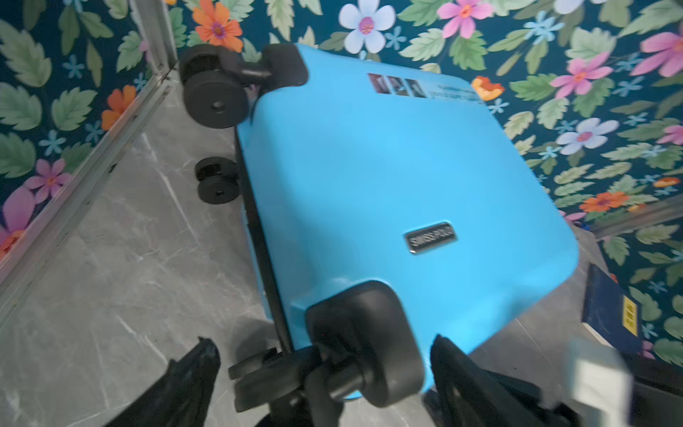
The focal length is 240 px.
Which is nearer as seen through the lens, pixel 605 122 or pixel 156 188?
pixel 156 188

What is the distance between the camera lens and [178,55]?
47.5 cm

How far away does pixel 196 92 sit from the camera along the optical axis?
0.21m

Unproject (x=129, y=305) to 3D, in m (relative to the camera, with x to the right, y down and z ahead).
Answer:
(-0.243, 0.102, 0.291)

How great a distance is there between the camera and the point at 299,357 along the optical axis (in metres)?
0.15

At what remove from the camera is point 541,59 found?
39.9 cm

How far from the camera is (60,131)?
1.081 ft

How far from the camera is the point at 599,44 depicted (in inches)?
14.59

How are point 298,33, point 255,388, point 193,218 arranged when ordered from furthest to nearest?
point 298,33, point 193,218, point 255,388

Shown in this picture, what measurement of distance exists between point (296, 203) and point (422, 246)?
0.331 feet

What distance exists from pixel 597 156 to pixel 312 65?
68.1cm

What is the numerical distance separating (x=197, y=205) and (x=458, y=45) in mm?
492

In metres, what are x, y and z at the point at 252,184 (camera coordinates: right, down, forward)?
(-0.077, -0.030, 0.240)

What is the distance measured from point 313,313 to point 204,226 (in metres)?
0.26

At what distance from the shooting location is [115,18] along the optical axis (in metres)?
0.37

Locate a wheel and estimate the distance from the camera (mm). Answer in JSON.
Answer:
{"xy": [369, 333], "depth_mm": 145}

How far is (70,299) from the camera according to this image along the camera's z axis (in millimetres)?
276

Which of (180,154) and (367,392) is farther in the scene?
(180,154)
